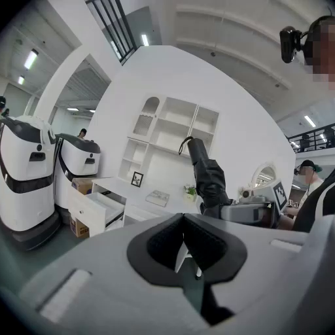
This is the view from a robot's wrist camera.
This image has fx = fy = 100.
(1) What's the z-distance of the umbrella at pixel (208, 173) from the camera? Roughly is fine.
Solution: 15 centimeters.
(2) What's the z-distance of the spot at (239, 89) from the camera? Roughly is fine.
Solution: 122 centimeters.
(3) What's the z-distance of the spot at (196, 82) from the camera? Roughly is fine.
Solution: 134 centimeters.
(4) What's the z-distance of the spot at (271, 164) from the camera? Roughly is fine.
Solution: 109 centimeters.
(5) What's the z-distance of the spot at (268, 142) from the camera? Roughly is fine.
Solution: 113 centimeters.
